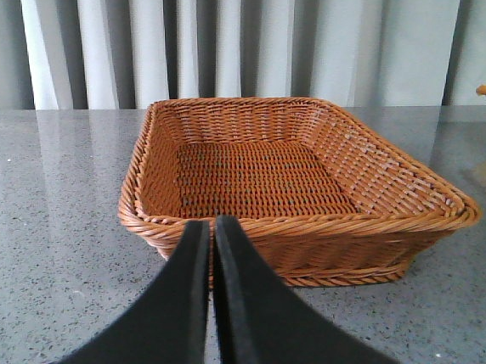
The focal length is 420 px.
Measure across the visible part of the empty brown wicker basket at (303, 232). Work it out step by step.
Physical size ≈ 25.8 cm
Edges: (132, 155), (463, 227)
Size in the image = √((463 − 132)² + (227 − 155)²) = 339 px
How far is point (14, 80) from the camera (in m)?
0.770
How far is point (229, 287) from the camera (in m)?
0.080
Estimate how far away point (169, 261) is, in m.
0.090
